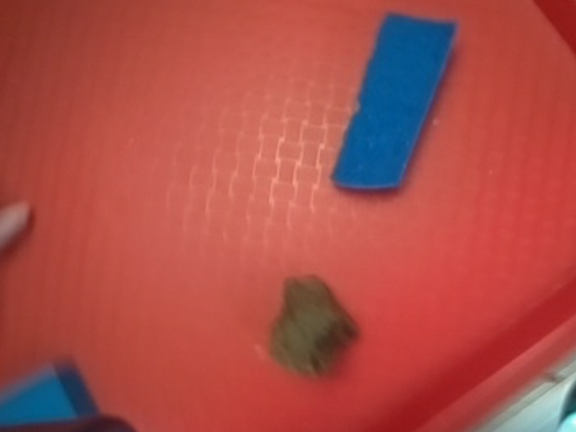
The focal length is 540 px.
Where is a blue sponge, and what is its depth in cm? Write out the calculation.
Pixel: (411, 56)
Edge pixels: (365, 189), (422, 19)
Apparent span = sqrt((422 - 365)**2 + (189 - 19)**2) = 179 px
True span ~ 7.1 cm
Distance = focal length * true span / apparent span = 540 * 7.1 / 179 = 21.4 cm
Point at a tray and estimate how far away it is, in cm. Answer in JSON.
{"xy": [128, 38], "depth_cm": 22.2}
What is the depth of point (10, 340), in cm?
21.9
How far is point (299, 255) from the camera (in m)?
0.220
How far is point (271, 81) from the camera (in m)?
0.222
